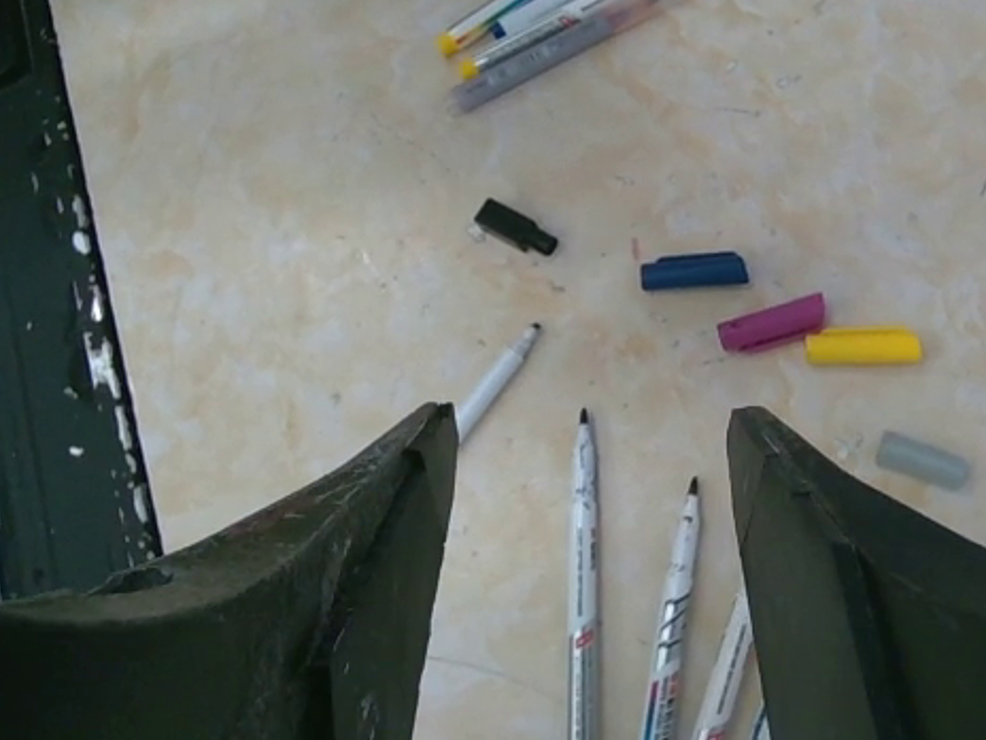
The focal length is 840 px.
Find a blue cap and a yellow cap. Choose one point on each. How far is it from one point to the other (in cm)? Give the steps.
Blue cap: pixel (723, 266), depth ≈ 32.4 cm
Yellow cap: pixel (836, 345), depth ≈ 31.2 cm
Difference across the image ≈ 5.1 cm
Depth difference = 32.4 − 31.2 = 1.2 cm
Straight-line distance = √(difference across the image² + depth difference²) = √(5.1² + 1.2²) = 5.2 cm
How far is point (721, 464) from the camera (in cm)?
31.5
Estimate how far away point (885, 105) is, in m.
0.345
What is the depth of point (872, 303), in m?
0.324
